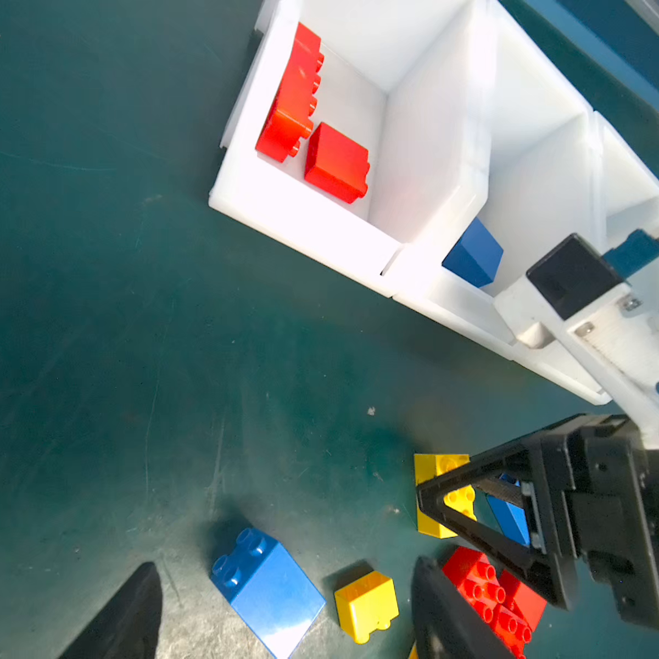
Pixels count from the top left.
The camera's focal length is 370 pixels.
Distance and direction, both horizontal and vertical, from the gripper's aim to the lone blue brick? Answer: left by 0 in, down by 3 in
After going 3.4 in forward, am I still short of the lone blue brick? Answer: no
